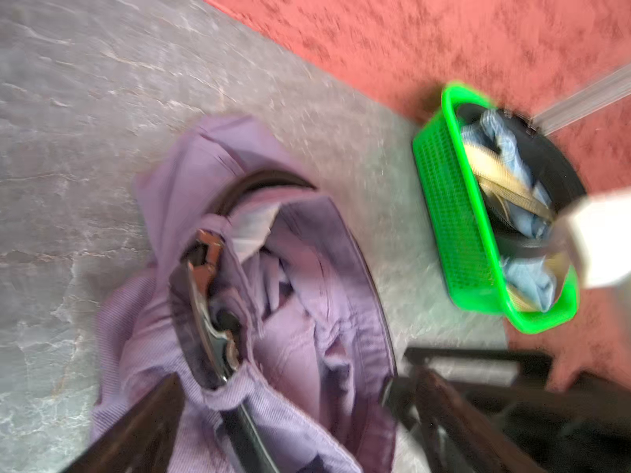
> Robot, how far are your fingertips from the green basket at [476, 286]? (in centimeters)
Estimated at 39 centimetres.
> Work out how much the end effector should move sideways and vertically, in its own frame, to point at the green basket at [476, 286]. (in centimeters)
The gripper should go 26 centimetres to the right and 15 centimetres down.
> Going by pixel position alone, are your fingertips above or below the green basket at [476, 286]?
In the image, the fingertips are below the green basket at [476, 286].
